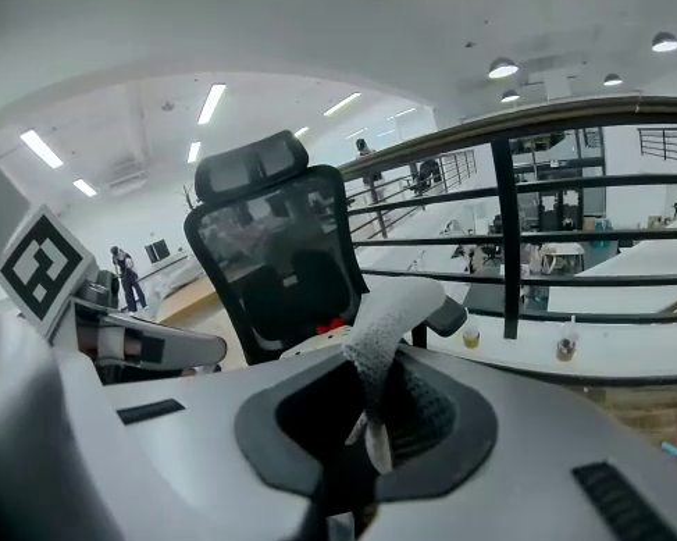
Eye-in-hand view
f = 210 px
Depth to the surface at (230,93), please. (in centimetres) 265.6 centimetres.
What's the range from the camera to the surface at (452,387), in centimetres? 6.2 centimetres.
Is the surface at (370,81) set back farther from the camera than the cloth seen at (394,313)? Yep.
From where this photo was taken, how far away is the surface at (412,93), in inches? 104.2 inches.
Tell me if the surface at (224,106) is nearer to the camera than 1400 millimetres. Nope.
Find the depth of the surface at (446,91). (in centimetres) 294.6 centimetres.
